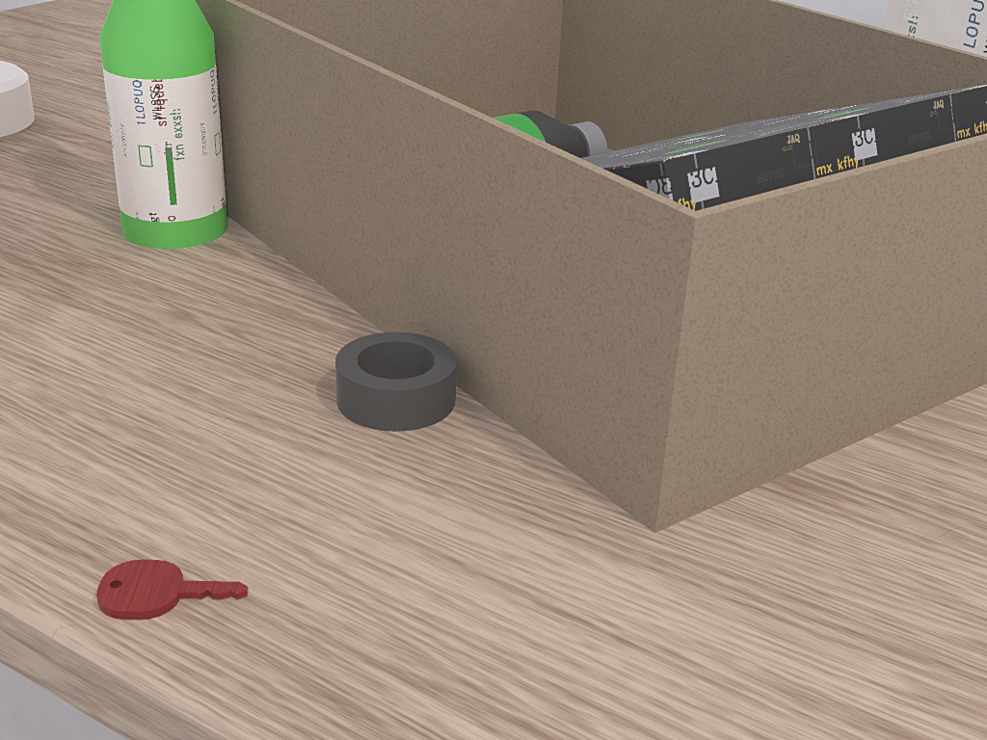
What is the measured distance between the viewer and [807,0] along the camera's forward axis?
3755 mm

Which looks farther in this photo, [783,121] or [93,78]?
[93,78]

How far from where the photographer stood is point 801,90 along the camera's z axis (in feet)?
2.135

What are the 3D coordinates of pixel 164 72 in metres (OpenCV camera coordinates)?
(-0.159, -0.143, 0.588)

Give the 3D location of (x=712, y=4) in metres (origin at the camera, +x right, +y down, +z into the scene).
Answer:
(0.123, -0.206, 0.686)

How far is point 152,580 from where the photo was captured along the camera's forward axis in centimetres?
39.5

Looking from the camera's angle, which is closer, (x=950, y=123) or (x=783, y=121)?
(x=950, y=123)

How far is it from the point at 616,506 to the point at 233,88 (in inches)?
12.45

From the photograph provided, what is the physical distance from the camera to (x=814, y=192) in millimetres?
406

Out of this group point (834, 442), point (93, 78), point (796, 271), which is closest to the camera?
point (796, 271)

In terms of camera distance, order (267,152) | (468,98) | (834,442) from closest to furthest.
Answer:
(834,442) < (267,152) < (468,98)

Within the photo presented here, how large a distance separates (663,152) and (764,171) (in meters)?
0.048

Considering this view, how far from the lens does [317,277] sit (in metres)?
0.601

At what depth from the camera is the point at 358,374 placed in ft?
1.596

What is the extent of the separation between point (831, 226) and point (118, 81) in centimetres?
35.7

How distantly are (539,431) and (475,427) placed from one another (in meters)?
0.029

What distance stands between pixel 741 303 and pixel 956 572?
0.120 meters

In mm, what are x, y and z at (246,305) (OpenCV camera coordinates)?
(-117, -30, 578)

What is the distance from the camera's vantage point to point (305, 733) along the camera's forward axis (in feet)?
1.131

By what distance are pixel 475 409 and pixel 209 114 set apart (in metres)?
0.227

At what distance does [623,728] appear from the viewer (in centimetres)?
35.1

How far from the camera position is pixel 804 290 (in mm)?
426

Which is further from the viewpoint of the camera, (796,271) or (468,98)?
(468,98)
